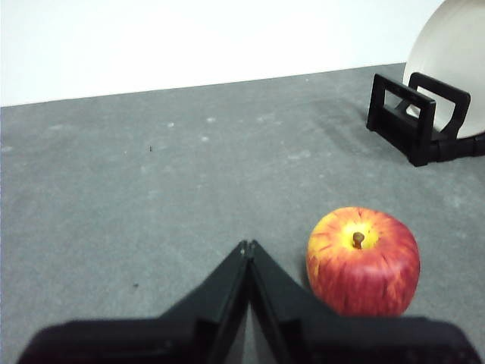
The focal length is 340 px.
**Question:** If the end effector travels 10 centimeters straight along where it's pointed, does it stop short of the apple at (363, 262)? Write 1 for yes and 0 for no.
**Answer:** 0

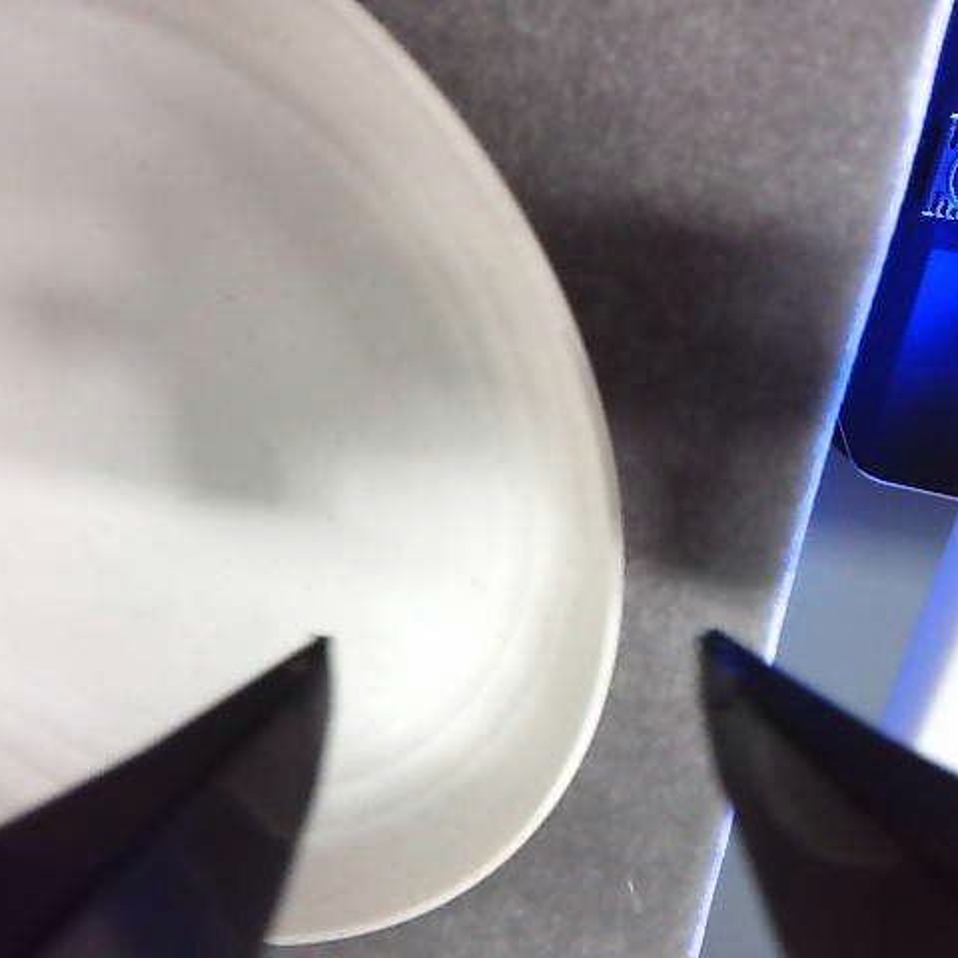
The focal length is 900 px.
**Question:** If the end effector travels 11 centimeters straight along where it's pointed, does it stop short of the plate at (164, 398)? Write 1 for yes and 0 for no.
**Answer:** 0

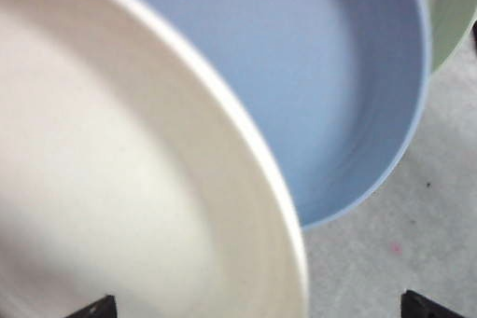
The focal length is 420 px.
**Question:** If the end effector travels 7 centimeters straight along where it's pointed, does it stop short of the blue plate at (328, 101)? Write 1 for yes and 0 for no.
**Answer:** 1

